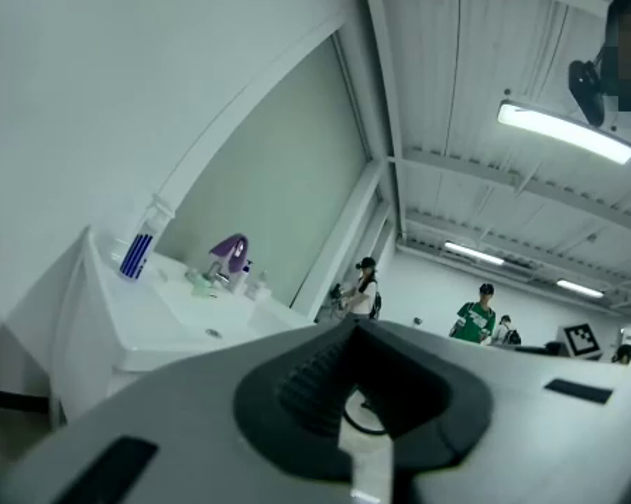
In camera coordinates, pixel (466, 244) has a depth of 11.0 feet.
Out of pixel (515, 312) and pixel (311, 81), closest to the camera is pixel (311, 81).
The z-distance from the camera to pixel (532, 119) is 2.7 feet.
The Euclidean distance from pixel (473, 281) to pixel (532, 119) measures 12.5 feet.
The estimated depth of pixel (473, 281) from the camera is 12.4 feet.
